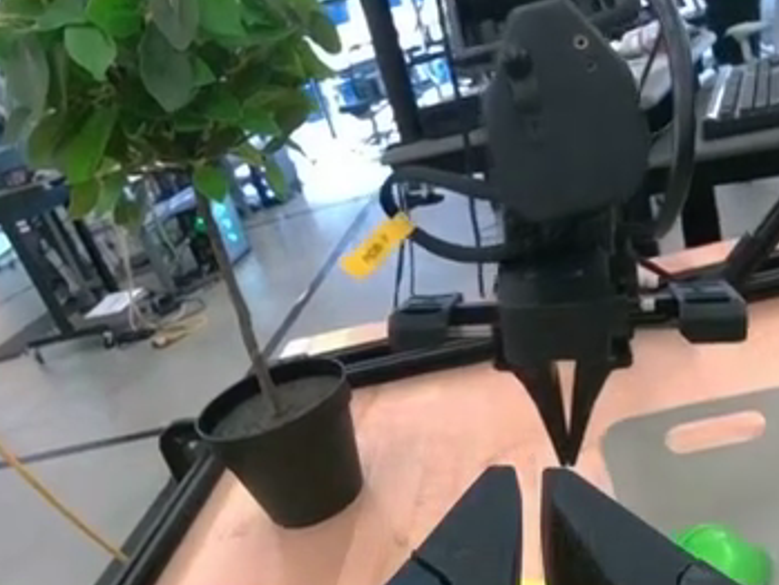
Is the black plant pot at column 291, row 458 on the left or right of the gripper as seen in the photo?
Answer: left
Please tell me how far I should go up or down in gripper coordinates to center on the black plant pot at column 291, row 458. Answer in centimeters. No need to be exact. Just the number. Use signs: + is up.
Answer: -18
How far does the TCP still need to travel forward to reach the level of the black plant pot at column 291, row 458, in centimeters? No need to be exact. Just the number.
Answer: 37
